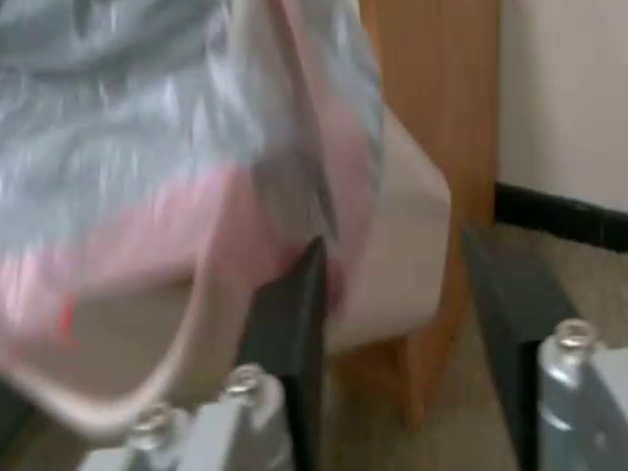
Input: Tell me how far into the scene pixel (563, 19) sits, measured from the camera. Don't use digits.
Output: fifty-seven centimetres
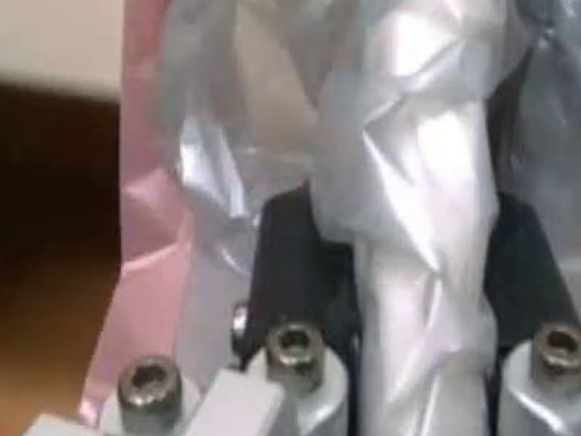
Input: Tell me how far into the scene pixel (193, 21) sits, measured from the camera. Don't use digits.
Output: fourteen centimetres
